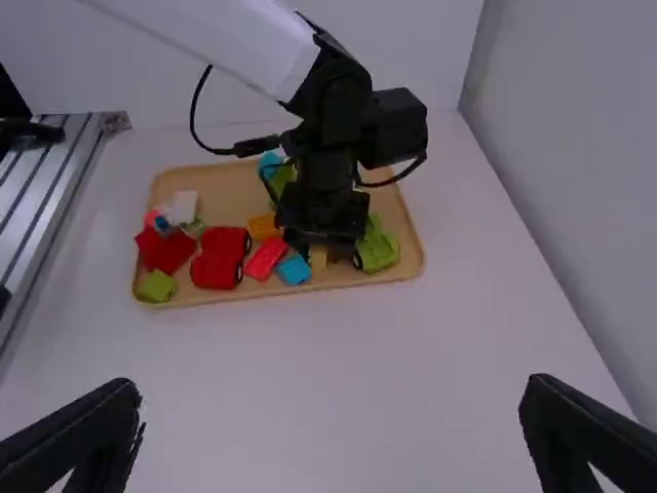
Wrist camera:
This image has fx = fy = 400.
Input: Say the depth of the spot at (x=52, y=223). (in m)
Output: Approximately 0.551 m
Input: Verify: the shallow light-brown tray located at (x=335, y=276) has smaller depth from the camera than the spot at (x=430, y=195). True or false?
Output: True
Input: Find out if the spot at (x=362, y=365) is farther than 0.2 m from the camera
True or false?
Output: True
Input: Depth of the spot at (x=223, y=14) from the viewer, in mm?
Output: Approximately 251 mm
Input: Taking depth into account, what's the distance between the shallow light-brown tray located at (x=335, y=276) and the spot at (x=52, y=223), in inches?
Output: Approximately 15.6 in
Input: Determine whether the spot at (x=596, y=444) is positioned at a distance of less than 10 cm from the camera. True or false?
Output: True
